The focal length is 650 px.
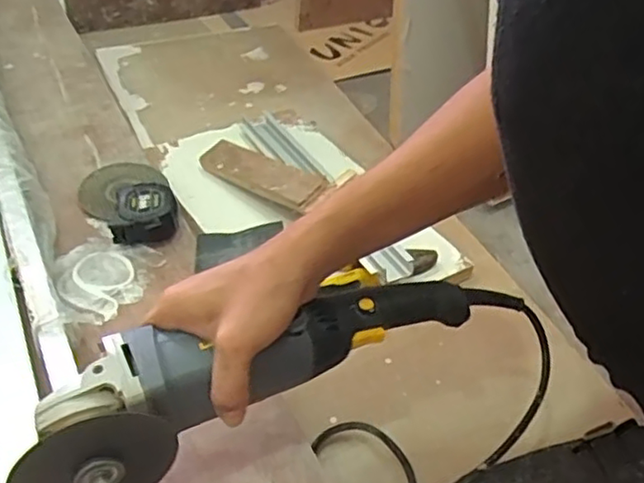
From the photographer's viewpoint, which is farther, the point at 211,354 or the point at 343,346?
the point at 343,346

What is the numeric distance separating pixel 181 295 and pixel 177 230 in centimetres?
27.5

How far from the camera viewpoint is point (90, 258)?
0.675m

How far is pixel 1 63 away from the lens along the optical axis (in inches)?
40.83

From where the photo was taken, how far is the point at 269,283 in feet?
1.380

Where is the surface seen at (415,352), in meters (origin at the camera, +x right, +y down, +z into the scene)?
(0.095, 0.114, 0.642)

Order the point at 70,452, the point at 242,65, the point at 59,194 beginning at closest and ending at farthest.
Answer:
the point at 70,452 < the point at 59,194 < the point at 242,65

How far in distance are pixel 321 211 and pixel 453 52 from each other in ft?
1.656

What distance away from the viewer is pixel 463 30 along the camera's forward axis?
85.3 cm

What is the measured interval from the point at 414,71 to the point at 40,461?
672mm

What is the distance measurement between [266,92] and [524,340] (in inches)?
23.66

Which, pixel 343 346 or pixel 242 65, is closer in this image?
pixel 343 346

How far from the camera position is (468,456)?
548 mm

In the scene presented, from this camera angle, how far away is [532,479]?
19.42 inches

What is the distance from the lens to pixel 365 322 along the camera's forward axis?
49.2 cm

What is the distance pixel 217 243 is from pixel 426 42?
1.249 ft

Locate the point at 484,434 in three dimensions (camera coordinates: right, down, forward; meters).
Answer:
(0.147, 0.176, 0.568)

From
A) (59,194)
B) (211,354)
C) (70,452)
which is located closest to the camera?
(70,452)

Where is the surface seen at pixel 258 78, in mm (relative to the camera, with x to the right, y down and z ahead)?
(-101, -261, 1092)

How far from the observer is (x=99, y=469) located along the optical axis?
38.2 cm

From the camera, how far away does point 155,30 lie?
1.209m

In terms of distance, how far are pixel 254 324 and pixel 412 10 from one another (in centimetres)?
55.3
